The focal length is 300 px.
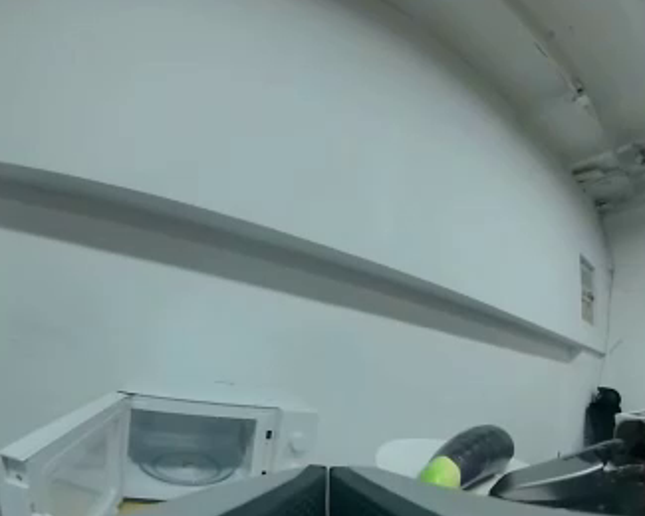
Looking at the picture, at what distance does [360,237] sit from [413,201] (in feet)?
1.096

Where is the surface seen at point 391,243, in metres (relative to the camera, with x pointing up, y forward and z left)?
(0.059, 1.102, -0.255)

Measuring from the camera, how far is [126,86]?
2.665 feet

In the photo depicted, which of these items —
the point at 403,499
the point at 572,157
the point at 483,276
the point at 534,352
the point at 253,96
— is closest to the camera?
the point at 403,499

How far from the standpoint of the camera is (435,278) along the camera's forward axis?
1.168 m

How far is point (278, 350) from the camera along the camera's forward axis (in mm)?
976

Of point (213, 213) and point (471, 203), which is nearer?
point (213, 213)

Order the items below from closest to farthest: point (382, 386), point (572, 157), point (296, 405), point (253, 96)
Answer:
point (296, 405) → point (253, 96) → point (382, 386) → point (572, 157)

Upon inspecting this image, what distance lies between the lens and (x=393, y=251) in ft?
3.603

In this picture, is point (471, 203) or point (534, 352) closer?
point (471, 203)

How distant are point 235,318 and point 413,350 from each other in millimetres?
775

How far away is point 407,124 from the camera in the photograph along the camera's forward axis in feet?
4.342

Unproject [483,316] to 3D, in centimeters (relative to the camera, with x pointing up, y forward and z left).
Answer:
(-29.3, 149.5, -88.0)

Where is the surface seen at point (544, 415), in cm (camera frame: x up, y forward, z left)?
(-106.6, 165.7, -163.0)

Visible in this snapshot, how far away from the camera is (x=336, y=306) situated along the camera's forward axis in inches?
43.77

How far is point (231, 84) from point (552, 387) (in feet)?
8.712

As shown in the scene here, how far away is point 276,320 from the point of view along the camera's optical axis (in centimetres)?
99.9

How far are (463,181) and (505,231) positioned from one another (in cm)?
38.8

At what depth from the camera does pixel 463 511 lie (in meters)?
0.057

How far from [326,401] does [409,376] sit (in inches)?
16.35

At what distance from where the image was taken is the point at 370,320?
1164 millimetres

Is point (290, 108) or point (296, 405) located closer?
point (296, 405)

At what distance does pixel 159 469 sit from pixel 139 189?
736 millimetres
